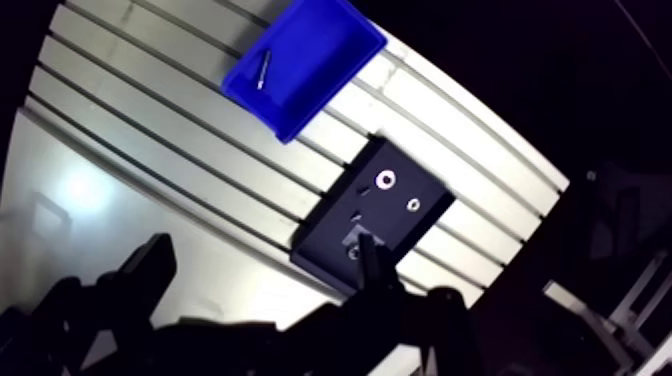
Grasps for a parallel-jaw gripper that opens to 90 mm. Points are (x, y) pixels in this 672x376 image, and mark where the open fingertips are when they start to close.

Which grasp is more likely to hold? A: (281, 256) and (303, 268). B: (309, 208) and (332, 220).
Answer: B

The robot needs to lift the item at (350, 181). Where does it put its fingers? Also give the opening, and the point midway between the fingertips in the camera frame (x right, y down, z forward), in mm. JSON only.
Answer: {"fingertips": [[310, 208], [339, 213]], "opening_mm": 38, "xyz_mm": [-9, 16, 511]}

